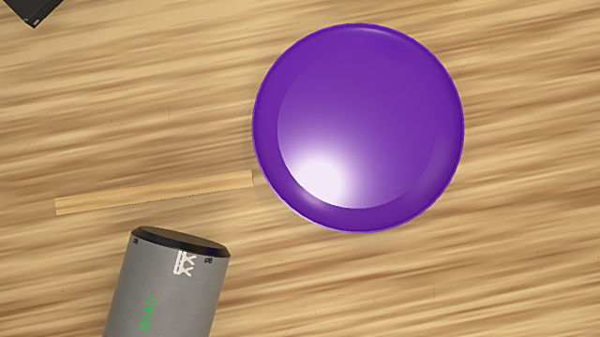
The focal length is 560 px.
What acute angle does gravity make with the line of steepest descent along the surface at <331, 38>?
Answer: Approximately 60 degrees.
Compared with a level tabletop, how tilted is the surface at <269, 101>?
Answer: Approximately 27 degrees.
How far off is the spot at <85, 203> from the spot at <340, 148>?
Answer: Approximately 187 millimetres.
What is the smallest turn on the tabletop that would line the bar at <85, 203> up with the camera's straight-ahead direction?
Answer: Approximately 82 degrees.
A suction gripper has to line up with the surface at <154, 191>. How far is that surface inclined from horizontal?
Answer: Approximately 0 degrees.
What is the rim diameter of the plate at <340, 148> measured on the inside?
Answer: Approximately 147 millimetres.
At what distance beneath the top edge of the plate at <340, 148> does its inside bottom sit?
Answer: Approximately 10 millimetres.
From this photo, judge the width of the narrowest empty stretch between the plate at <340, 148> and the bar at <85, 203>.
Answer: Approximately 11 millimetres.
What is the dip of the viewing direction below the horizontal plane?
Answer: Approximately 86 degrees.
